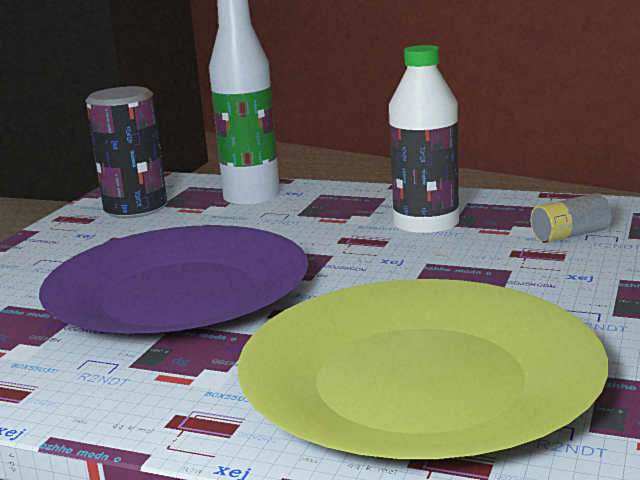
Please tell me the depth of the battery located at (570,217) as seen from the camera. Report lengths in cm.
~79.7 centimetres.
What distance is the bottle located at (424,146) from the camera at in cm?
~82.3 centimetres.
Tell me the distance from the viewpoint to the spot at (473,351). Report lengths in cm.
~63.0 centimetres.
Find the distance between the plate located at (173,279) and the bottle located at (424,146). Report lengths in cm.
~24.7 centimetres.
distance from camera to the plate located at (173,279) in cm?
~78.0 centimetres.
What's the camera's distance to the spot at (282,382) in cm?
~59.3 centimetres.
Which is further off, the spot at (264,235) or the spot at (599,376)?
The spot at (264,235).
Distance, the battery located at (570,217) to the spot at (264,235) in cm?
~26.4 centimetres.
